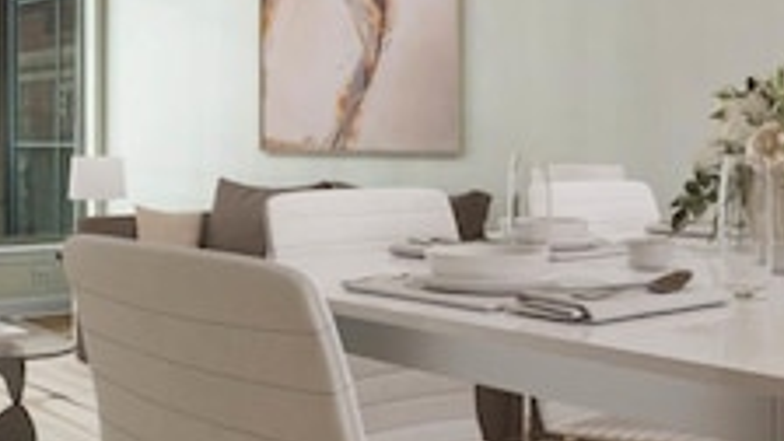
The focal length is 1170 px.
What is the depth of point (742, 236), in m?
1.58
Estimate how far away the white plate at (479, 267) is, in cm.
145.3
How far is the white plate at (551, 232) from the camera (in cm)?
194.2
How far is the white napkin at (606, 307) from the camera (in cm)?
134.8
